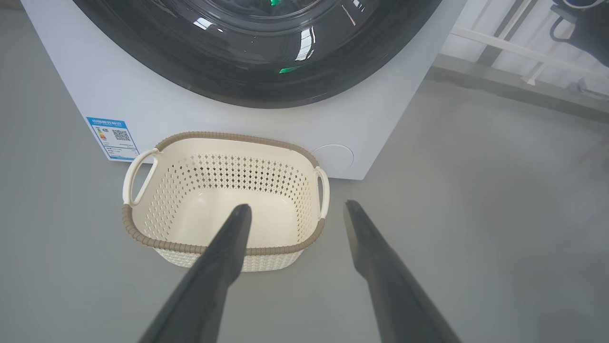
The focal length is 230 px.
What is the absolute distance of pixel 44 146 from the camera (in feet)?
1.55

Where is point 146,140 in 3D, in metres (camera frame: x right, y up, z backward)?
(-0.294, 0.049, -0.431)

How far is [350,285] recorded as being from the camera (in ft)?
1.37

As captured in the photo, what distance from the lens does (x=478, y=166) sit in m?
0.76

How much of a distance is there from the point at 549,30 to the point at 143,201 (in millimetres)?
1812

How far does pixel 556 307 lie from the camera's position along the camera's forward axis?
18.33 inches

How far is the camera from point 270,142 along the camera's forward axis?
0.44 m

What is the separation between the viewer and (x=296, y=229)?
1.515ft

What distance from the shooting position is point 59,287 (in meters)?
0.33

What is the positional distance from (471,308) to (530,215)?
0.42 meters

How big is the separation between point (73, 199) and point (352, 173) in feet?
1.83

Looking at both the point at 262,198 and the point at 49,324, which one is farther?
the point at 262,198

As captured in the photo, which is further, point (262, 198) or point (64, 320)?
point (262, 198)

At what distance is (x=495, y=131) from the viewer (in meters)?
0.96

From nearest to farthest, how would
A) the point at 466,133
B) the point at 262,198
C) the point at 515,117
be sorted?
the point at 262,198
the point at 466,133
the point at 515,117

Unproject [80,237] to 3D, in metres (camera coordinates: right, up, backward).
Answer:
(-0.373, -0.118, -0.377)

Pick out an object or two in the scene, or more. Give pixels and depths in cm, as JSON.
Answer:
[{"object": "big white boxy washing machine", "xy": [248, 118], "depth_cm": 41.0}, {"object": "cream perforated plastic basket", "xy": [223, 136], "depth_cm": 42.1}]

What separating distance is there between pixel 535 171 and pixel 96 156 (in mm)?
1305
